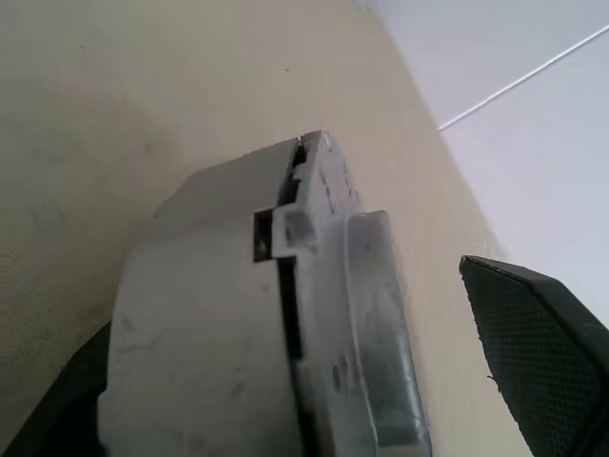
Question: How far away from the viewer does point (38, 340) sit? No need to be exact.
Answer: 3 inches

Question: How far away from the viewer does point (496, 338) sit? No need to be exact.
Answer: 3 inches

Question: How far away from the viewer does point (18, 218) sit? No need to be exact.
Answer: 3 inches

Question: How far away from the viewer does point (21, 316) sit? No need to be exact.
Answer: 3 inches

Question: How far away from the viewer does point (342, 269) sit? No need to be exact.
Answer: 3 inches

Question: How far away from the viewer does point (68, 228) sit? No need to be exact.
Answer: 4 inches

